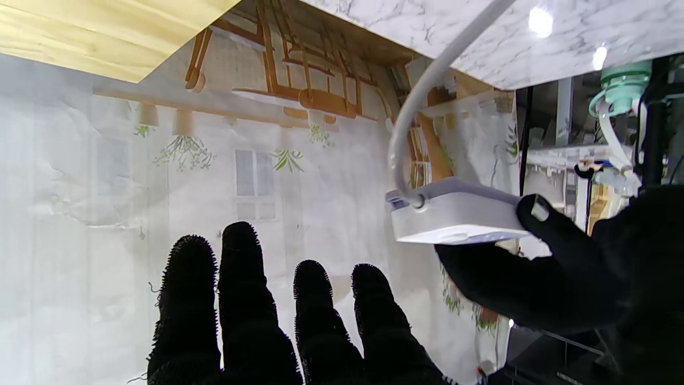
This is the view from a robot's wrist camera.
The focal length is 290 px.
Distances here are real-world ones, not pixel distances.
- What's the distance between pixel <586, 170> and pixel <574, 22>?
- Somewhere around 2.786 meters.
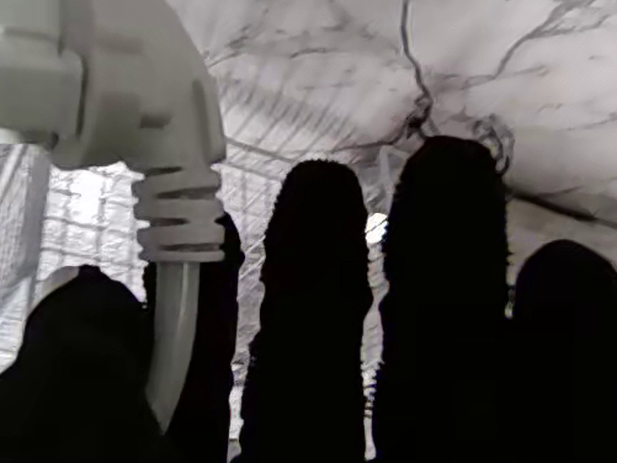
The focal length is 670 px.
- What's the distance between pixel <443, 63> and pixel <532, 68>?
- Somewhere around 0.042 meters.
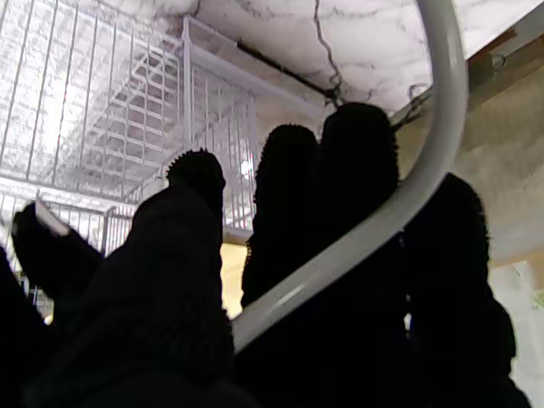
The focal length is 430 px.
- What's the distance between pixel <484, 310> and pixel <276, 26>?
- Somewhere around 0.307 meters.
